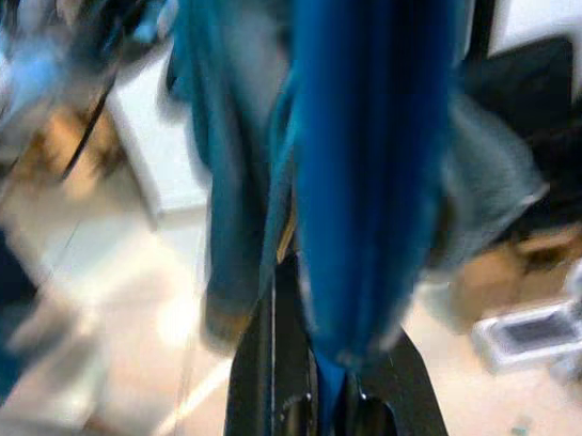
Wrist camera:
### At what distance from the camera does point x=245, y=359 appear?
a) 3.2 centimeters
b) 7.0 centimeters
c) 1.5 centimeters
b

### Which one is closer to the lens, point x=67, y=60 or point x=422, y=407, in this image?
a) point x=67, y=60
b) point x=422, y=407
b

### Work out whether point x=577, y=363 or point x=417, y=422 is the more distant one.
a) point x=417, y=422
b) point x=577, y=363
b

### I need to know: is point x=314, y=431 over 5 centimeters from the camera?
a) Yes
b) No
a

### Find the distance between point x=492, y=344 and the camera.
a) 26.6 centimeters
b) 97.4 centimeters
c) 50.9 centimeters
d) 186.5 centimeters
b

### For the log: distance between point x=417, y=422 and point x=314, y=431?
1.6 centimeters

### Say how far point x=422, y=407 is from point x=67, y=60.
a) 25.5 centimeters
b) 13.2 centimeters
a

